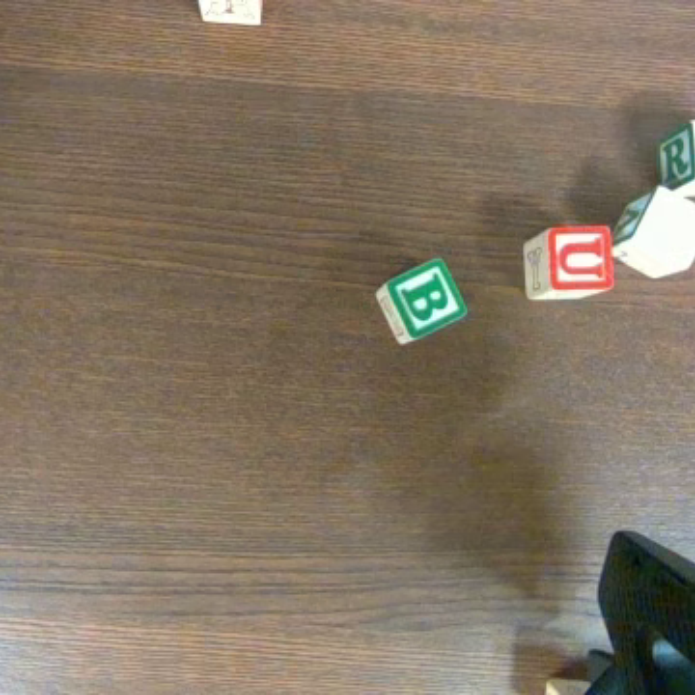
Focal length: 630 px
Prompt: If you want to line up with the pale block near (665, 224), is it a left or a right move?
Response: Right, judging by the image.

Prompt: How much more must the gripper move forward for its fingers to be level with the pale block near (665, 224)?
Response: Estimated 22.2 centimetres.

